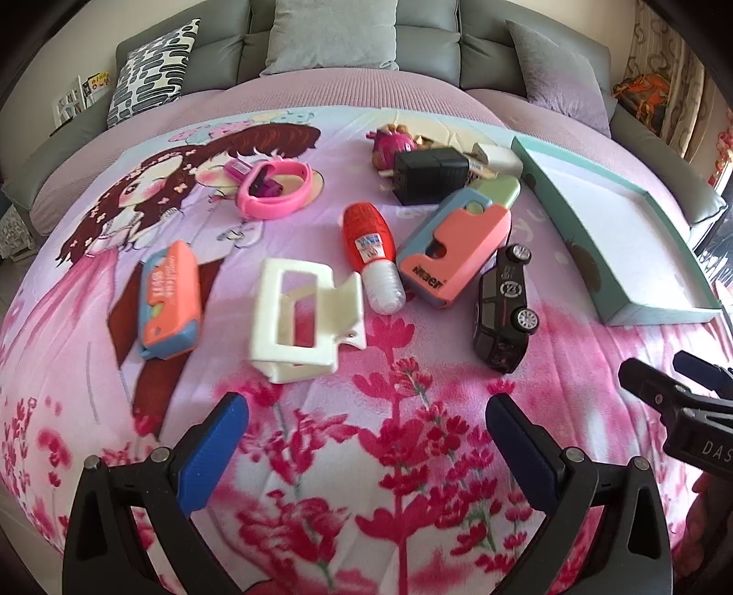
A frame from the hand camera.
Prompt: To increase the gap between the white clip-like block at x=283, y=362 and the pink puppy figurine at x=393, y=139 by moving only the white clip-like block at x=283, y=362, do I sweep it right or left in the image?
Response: left

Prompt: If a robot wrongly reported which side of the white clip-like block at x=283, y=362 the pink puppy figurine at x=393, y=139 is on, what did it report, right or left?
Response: left

